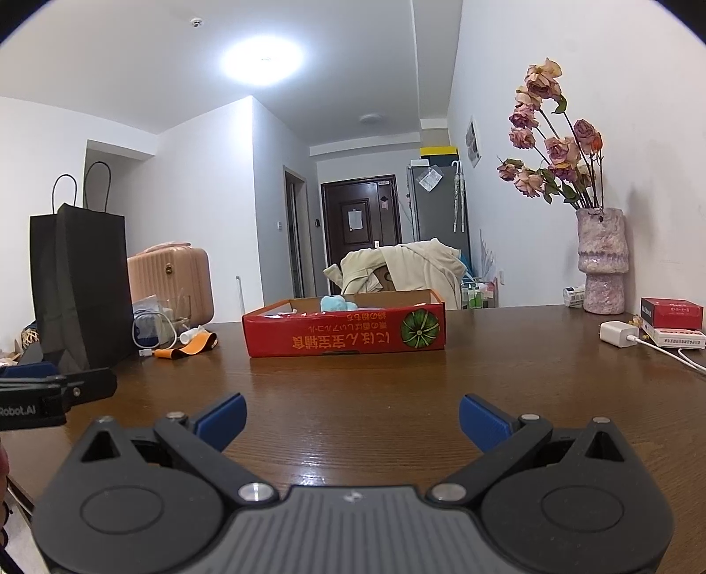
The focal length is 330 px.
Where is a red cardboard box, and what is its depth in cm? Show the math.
Pixel: (344, 331)
Endpoints: (243, 330), (446, 318)
Apparent span = sqrt((446 - 243)^2 + (330 - 318)^2) = 203 px
Physical span: about 32.4 cm
Depth = focal length * physical span / apparent span = 330 * 32.4 / 203 = 52.7 cm
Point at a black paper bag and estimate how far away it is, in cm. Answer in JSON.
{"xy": [77, 283], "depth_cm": 43.0}
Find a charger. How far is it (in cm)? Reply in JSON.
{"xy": [618, 334], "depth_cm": 37.0}
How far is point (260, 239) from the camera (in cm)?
304.2
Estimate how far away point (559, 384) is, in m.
0.306
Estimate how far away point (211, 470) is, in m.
0.062
